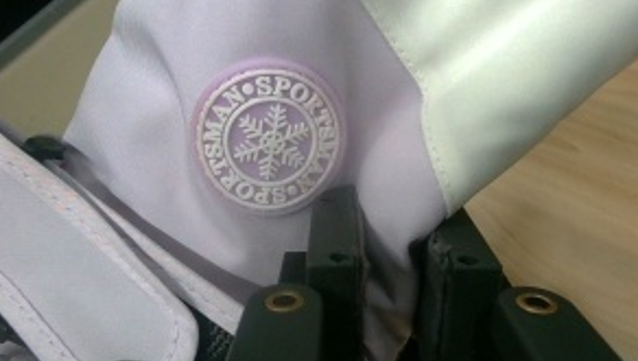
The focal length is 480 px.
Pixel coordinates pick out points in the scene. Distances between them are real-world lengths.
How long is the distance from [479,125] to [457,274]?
2.7cm

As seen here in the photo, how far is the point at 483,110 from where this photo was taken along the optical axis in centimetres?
8.4

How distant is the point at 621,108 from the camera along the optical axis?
26.8cm

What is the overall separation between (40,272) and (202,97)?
4.1 cm

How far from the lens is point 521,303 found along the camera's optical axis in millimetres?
69

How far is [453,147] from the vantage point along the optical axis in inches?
3.37

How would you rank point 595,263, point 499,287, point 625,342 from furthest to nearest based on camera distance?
point 595,263
point 625,342
point 499,287

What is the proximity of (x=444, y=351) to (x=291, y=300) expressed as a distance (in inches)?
1.18

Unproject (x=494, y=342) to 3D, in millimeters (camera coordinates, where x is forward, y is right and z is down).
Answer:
(70, 27, 25)

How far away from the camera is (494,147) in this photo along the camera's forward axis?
0.281 feet

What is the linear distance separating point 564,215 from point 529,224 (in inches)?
0.72

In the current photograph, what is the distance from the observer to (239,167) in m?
0.091

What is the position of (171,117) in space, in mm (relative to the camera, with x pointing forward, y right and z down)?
(91, -28, -12)

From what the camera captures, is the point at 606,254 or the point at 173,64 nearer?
the point at 173,64

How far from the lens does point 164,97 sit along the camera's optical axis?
9.1cm

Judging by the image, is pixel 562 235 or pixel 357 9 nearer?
pixel 357 9

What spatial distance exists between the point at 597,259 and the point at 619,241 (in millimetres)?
15

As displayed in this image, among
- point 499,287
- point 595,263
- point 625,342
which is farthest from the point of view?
point 595,263

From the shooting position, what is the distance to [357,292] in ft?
0.239

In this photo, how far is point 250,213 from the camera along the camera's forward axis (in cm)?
9.2

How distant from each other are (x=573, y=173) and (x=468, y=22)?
20.6 cm

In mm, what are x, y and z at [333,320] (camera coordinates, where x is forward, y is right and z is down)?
(74, 2, 22)
